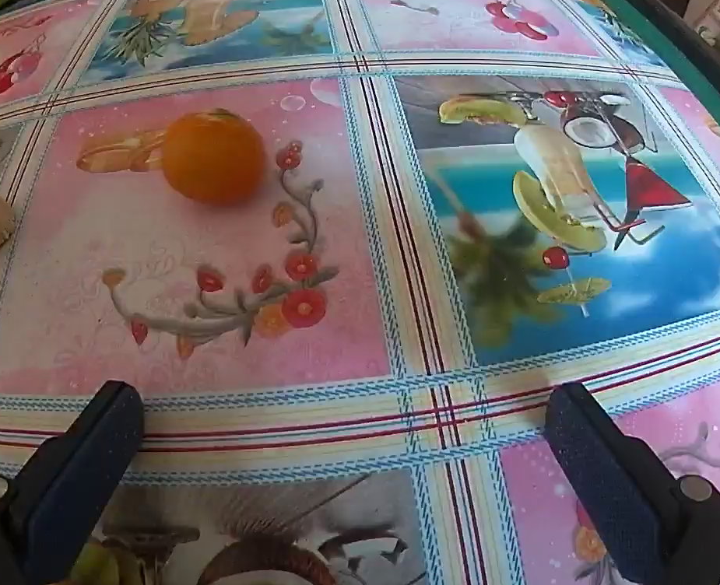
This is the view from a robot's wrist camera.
(1) Please compute the straight-line distance between point [669, 376] and the orange at [213, 157].
Solution: I'd say 14cm.
(2) From the camera's viewpoint, is the orange at [213, 157] closer in than point [10, 43]?
Solution: Yes
(3) the depth at point [85, 488]?
Solution: Its depth is about 7cm.
(4) Which is nearer to us in this shot, point [515, 148] or point [626, 10]?
Solution: It looks like point [515, 148] is nearer.
